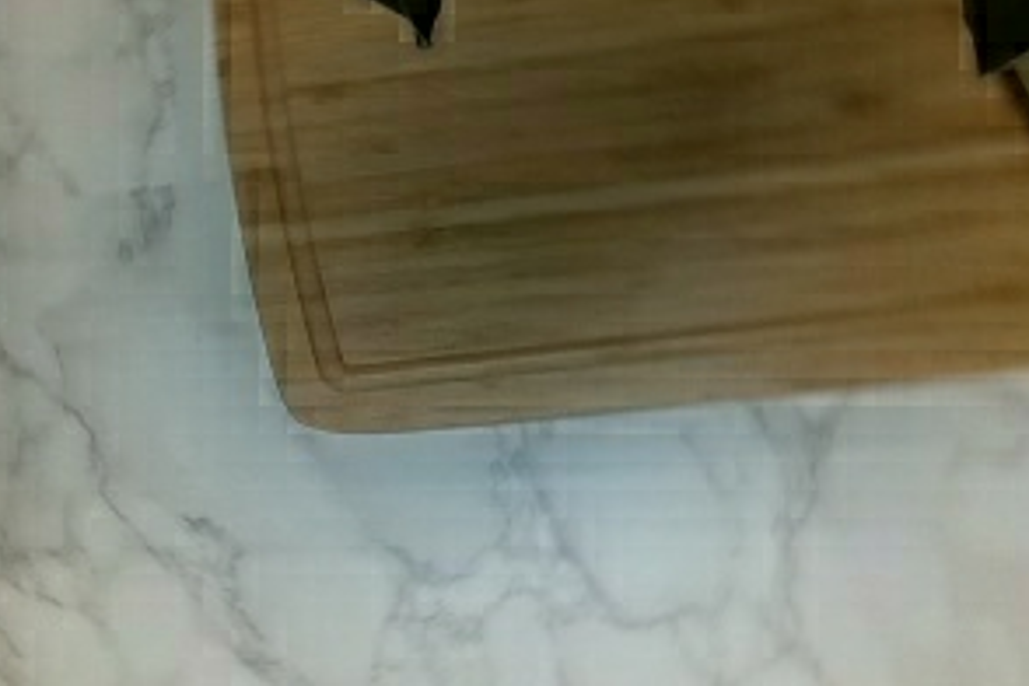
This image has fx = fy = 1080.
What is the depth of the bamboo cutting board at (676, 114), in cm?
38.5
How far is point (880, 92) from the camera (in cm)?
38.5
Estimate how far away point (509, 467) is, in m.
0.380
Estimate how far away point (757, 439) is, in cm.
37.6
